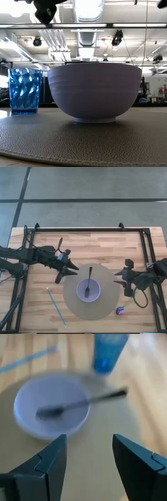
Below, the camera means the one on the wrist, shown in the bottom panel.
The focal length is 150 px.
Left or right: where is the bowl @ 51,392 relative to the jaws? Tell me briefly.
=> The bowl @ 51,392? left.
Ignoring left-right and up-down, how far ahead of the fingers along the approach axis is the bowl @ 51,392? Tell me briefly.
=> 253 millimetres.
